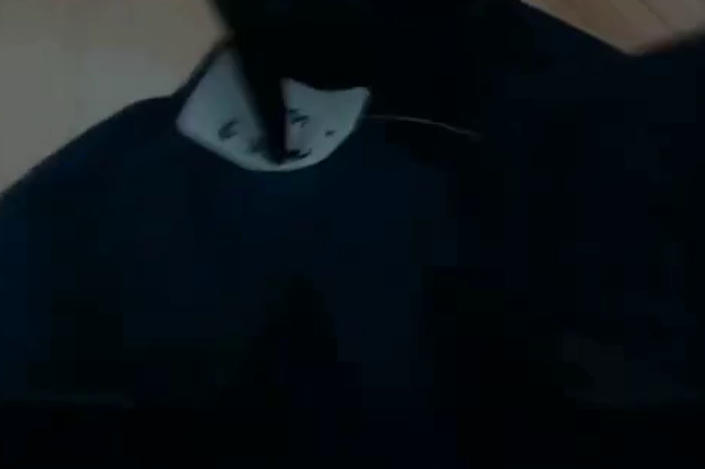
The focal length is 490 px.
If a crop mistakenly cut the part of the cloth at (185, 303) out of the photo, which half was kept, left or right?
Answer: Right.
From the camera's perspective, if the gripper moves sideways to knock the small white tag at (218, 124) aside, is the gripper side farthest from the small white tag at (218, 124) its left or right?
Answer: Right.
